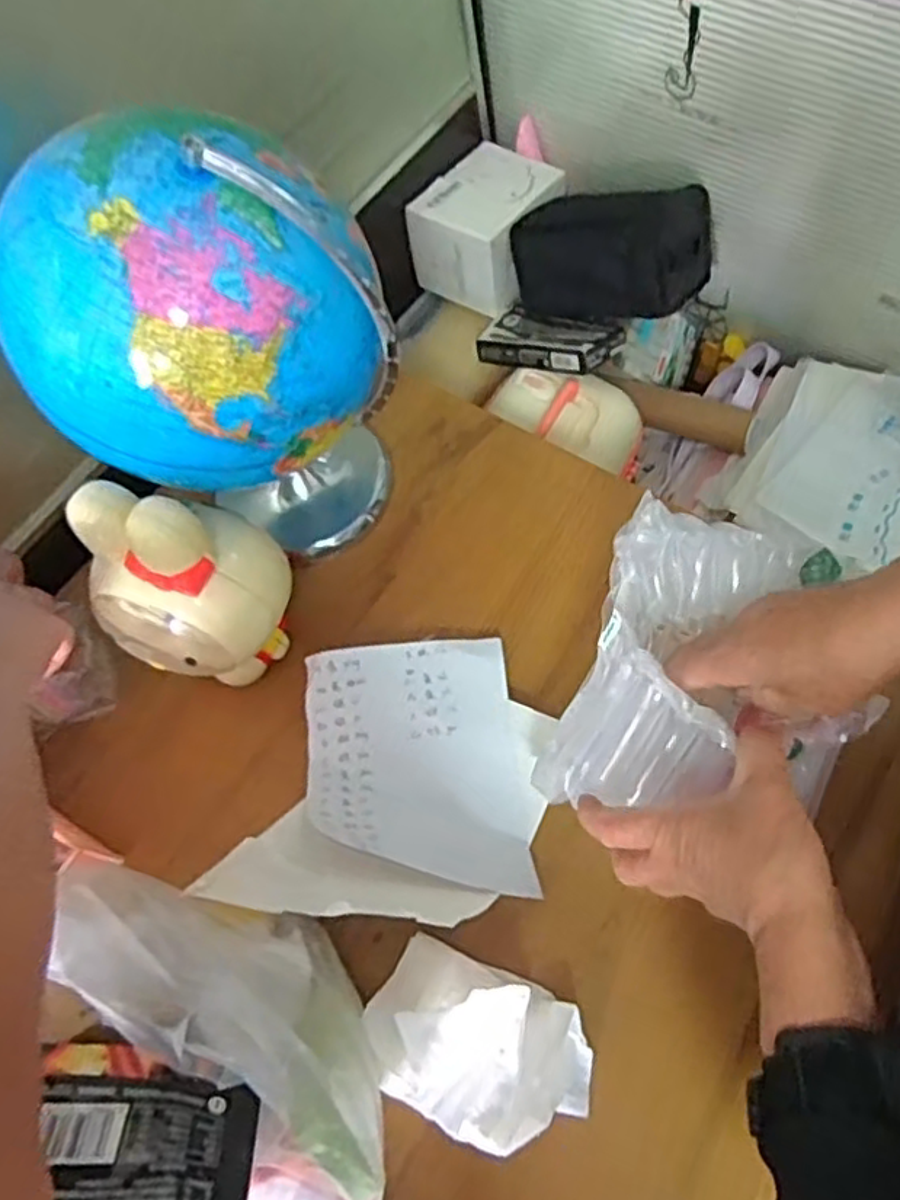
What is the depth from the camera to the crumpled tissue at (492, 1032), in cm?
50.7
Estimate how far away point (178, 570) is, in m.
0.512
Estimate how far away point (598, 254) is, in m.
0.825
